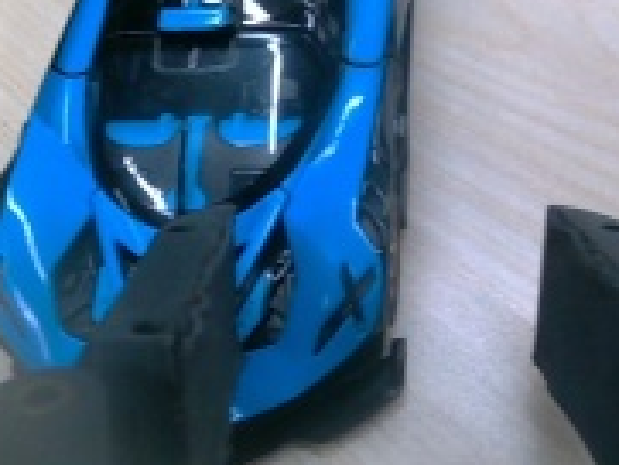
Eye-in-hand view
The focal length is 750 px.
What's the distance from my viewpoint to the car at (234, 104)? (in inches) Answer in JSON. Answer: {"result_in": 4.8}
Which object, the surface at (128, 384) or the surface at (439, 302), has more distance to the camera? Answer in JSON. Answer: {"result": "surface at (439, 302)"}
Which is the closer of the two, the surface at (145, 425) or the surface at (302, 121)? Answer in JSON. Answer: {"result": "surface at (145, 425)"}
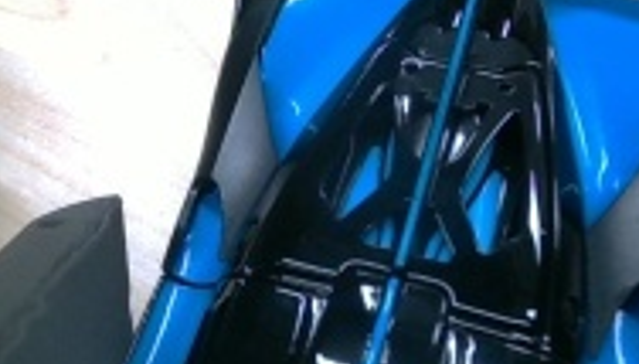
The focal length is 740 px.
What's the distance from my viewpoint to the toy car at (412, 352)? (in inches) Answer in JSON. Answer: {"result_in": 2.9}
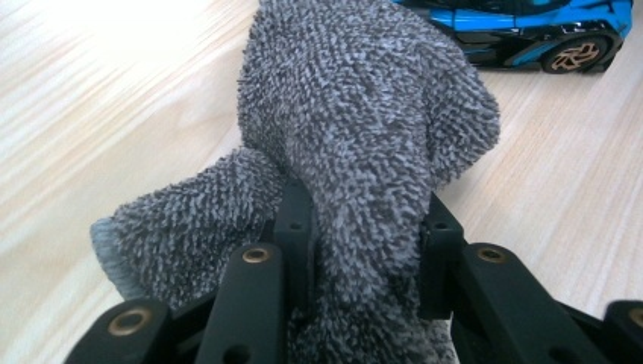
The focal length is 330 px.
What's the distance from my viewpoint to the surface at (181, 199)? (in inches) Answer in JSON. Answer: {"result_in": 3.4}
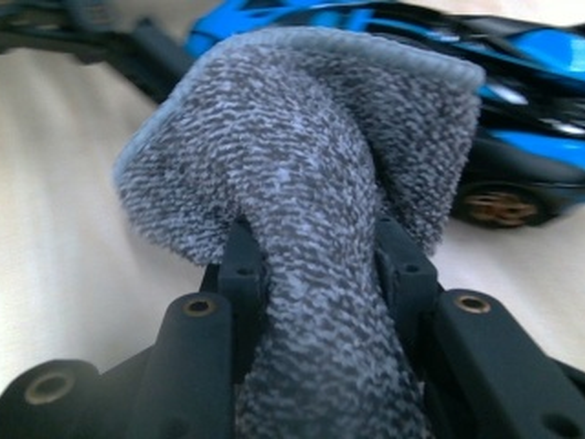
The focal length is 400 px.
What's the distance from my viewpoint to the car at (547, 90)? (in inches) Answer in JSON. Answer: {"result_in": 4.8}
